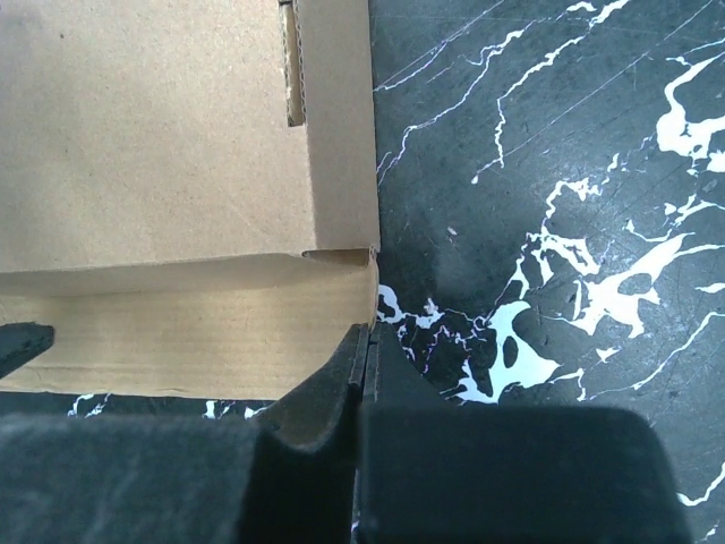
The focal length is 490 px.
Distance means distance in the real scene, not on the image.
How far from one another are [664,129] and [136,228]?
0.490 ft

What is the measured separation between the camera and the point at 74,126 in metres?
0.136

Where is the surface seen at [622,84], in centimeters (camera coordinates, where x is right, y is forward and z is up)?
(7.6, 13.9, 5.5)

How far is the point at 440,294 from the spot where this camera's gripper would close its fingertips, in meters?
0.029

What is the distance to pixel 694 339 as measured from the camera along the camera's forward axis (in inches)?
5.38

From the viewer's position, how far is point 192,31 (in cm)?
12.3

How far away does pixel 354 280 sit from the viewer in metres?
0.166

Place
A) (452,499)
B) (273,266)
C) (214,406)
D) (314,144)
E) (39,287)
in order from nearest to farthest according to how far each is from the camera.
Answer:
1. (452,499)
2. (314,144)
3. (273,266)
4. (39,287)
5. (214,406)

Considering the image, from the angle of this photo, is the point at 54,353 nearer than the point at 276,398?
No

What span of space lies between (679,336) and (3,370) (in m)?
0.197

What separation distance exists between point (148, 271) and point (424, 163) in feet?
0.293

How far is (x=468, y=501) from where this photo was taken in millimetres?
29

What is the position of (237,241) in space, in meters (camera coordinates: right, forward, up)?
(-0.031, 0.123, 0.007)

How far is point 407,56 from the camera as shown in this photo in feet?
0.524

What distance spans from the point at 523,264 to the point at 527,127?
4.2 centimetres

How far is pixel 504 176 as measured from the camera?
5.98 inches

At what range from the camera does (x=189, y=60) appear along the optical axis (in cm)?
12.3

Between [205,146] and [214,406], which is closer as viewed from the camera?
[205,146]

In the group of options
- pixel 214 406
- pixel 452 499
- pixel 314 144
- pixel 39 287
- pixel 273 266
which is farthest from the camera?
pixel 214 406

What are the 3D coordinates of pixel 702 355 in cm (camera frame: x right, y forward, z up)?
(10.0, 13.6, -2.4)

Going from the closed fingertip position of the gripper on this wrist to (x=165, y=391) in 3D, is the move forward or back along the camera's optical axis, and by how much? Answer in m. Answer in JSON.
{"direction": "forward", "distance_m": 0.047}

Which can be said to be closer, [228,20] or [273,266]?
[228,20]

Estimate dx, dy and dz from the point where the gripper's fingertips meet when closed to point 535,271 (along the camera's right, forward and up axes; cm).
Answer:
(5.2, 0.1, 1.9)

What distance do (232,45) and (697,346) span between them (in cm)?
15.1

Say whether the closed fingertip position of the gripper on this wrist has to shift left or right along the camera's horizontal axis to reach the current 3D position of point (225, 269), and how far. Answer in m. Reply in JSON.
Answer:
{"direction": "left", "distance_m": 0.041}

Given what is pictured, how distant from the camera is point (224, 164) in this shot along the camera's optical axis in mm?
123

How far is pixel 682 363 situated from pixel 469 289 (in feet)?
0.218
